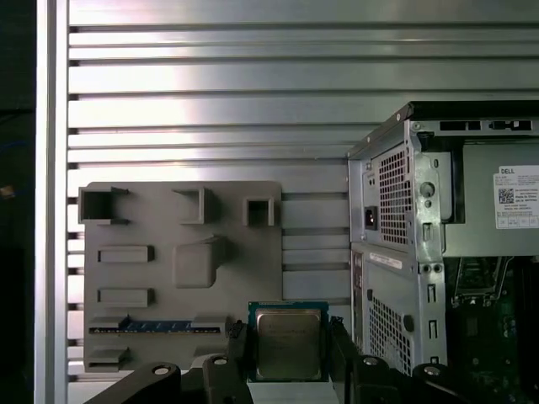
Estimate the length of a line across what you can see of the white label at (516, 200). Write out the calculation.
True size ≈ 4.2 cm
Edges: (516, 166), (516, 228)
Apparent size = 228 - 166 = 62 px
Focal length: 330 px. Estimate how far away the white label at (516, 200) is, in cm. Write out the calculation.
Depth = focal length · true size / apparent size = 330 · 4.2 / 62 = 22.4 cm
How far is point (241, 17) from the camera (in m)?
0.386
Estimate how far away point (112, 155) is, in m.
0.378
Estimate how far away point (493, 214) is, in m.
0.222
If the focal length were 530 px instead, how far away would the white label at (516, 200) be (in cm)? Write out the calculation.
Depth = focal length · true size / apparent size = 530 · 4.2 / 62 = 35.9 cm
